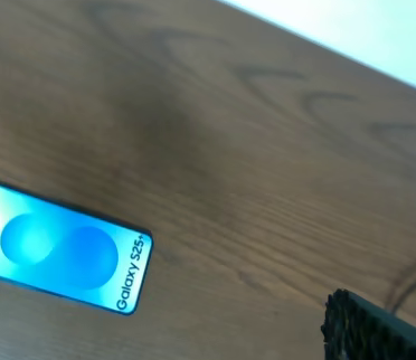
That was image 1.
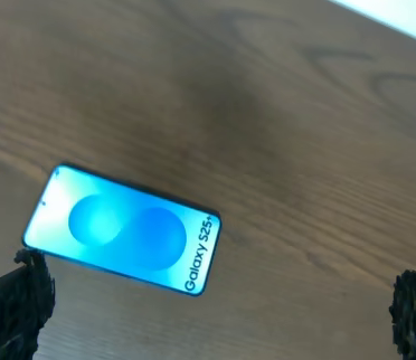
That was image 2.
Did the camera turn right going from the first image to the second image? no
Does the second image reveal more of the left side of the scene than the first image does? yes
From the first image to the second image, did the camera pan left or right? left
